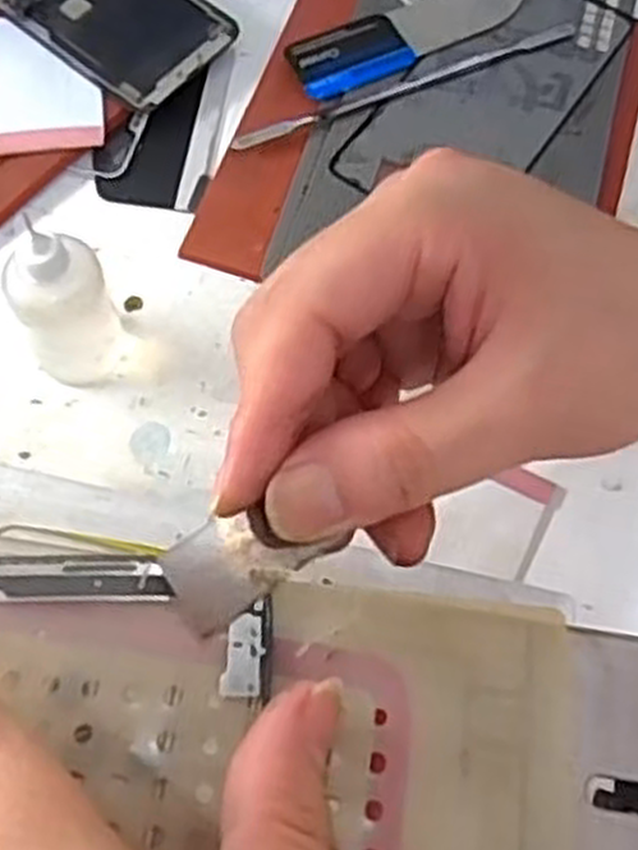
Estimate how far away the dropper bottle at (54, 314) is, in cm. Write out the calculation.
Endpoints: (26, 224), (104, 380)
True size: about 6.3 cm
Apparent size = sqrt((104 - 26)^2 + (380 - 224)^2) = 174 px
Focal length: about 980 px
Depth = focal length * true size / apparent size = 980 * 6.3 / 174 = 35.5 cm
